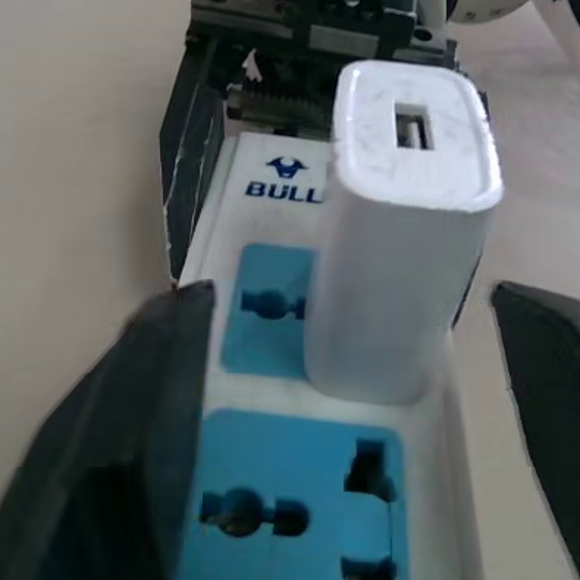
Operator: Estimate the charger at column 416, row 181's real width, not how big it looks in the image.
(a) 2.3 centimetres
(b) 4.9 centimetres
(c) 10.7 centimetres
Robot: a
Operator: What distance is the charger at column 416, row 181 from the camera at?
(a) 3.8 centimetres
(b) 7.8 centimetres
Robot: b
Operator: Okay, and how long is the charger at column 416, row 181?
(a) 2.3 centimetres
(b) 5.9 centimetres
(c) 1.5 centimetres
(d) 3.7 centimetres
Robot: b
